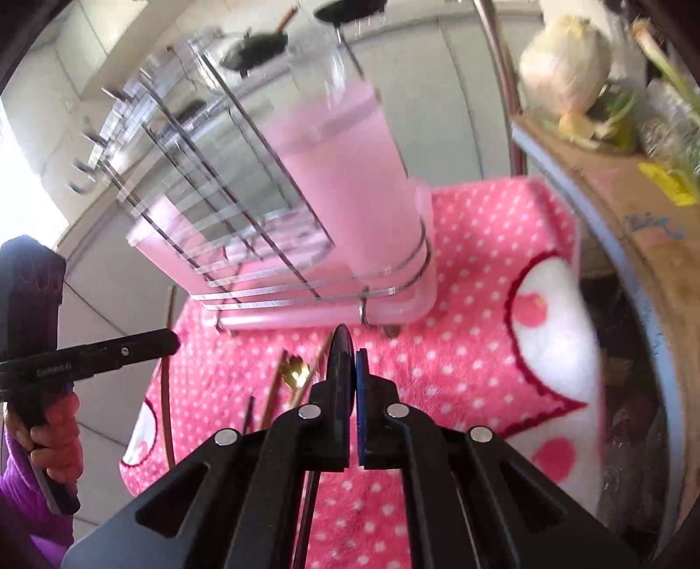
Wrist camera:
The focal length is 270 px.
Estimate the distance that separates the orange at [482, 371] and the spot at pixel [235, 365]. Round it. no orange visible
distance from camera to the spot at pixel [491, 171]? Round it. 34 inches
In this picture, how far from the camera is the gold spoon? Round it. 9 inches
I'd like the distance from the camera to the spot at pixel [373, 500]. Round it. 5 inches
